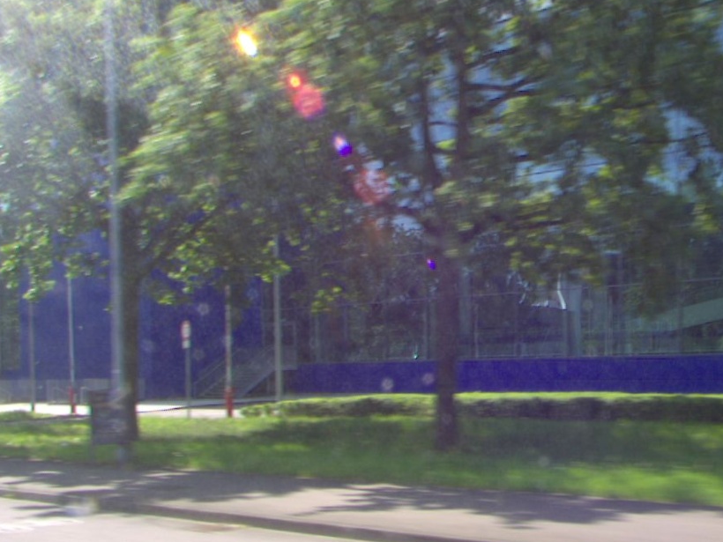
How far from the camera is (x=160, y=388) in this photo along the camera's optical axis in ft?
151

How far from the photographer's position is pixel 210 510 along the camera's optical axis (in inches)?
403

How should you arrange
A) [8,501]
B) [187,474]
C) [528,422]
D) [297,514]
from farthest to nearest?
[528,422]
[187,474]
[8,501]
[297,514]

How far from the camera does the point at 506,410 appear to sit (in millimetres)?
22695

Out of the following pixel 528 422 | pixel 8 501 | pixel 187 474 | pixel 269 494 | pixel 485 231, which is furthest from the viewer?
pixel 528 422

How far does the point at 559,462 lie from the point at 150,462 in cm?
688

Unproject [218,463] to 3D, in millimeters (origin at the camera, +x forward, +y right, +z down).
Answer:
(14430, -2287, 3005)

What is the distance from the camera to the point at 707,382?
3300cm

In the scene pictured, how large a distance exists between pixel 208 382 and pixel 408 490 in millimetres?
38447

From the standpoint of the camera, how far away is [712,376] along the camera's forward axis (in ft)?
108

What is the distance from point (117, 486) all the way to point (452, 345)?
624 centimetres

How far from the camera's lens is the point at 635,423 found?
779 inches

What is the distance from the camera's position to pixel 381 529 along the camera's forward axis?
8.50 m

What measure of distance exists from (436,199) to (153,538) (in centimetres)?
931

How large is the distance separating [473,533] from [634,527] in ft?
5.12

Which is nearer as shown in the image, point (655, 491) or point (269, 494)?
point (655, 491)

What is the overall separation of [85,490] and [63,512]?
1.28 m

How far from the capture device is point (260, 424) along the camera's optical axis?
25.5 m

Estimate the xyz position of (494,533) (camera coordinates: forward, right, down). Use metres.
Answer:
(7.85, 1.23, 2.36)

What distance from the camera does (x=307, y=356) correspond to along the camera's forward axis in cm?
5347

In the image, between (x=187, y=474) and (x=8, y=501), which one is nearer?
(x=8, y=501)

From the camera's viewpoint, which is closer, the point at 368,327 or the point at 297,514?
the point at 297,514

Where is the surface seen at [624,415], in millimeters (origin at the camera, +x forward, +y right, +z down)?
(20394, 6447, 3364)
